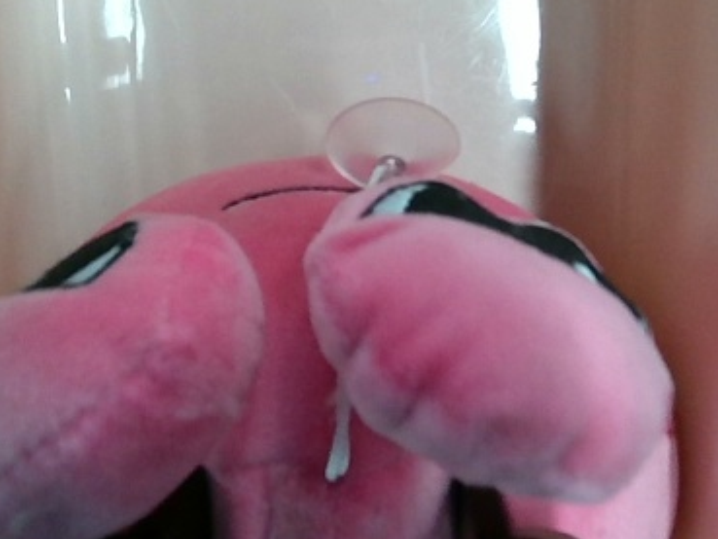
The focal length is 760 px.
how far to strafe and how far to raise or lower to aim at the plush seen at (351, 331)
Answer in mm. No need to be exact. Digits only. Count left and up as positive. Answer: [-4, +47]
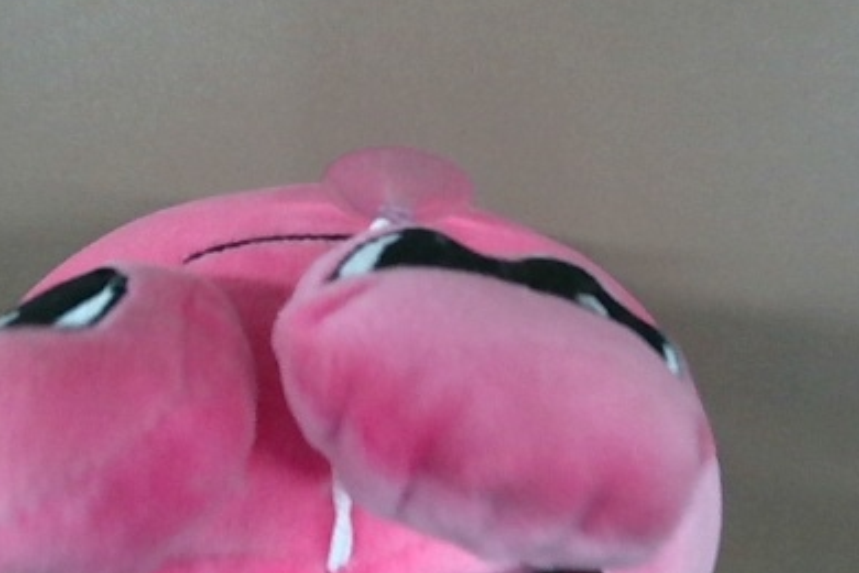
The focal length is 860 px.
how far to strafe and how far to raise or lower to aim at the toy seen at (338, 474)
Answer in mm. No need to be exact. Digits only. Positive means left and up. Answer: [-4, +36]
